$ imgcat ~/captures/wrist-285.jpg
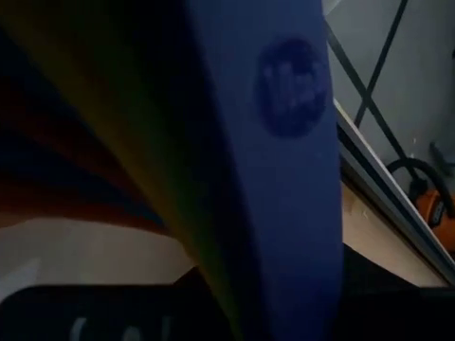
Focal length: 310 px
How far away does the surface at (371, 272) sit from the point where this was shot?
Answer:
2.4 in.
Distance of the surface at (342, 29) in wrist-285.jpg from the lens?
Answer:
67.6 in.
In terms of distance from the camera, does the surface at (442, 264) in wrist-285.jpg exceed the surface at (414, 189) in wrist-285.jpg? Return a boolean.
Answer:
False
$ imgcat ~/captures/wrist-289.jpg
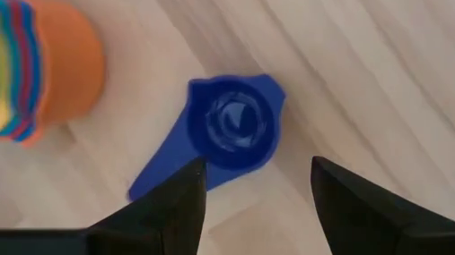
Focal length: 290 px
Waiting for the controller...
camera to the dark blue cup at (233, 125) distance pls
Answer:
6.5 in.
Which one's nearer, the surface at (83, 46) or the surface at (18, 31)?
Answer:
The surface at (18, 31).
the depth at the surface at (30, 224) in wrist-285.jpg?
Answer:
4.0 in.
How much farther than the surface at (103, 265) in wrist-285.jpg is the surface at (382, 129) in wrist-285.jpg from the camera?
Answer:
80.5 in.
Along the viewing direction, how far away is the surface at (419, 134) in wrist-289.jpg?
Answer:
6.0 in.
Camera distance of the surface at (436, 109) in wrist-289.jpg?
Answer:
5.8 in.
